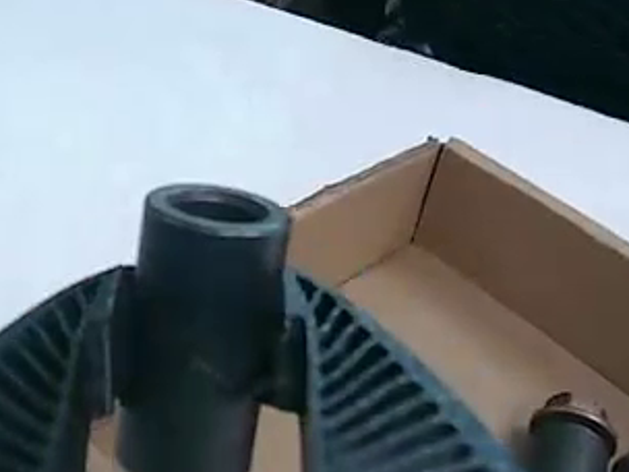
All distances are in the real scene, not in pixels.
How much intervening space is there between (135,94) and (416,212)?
142 millimetres

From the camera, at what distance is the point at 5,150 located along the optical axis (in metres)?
0.332

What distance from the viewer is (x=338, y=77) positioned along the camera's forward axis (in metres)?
0.389

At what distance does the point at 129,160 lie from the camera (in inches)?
13.17

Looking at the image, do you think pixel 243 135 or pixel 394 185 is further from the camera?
pixel 243 135

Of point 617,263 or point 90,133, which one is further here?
point 90,133

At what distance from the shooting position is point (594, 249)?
0.245 m

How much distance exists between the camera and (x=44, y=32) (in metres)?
0.396

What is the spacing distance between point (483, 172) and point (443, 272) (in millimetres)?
36

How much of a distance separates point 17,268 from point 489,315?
143mm

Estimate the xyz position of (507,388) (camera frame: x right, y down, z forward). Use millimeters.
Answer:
(49, 39, 251)

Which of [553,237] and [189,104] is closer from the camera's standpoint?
[553,237]

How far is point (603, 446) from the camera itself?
0.222 meters

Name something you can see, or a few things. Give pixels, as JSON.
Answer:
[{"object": "black sleeve", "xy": [205, 330]}]

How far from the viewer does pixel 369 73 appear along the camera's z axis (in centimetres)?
39.3

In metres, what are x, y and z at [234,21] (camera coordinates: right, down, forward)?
(-0.036, -0.098, 0.419)

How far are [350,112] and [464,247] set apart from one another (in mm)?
110

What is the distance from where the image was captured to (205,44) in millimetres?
401
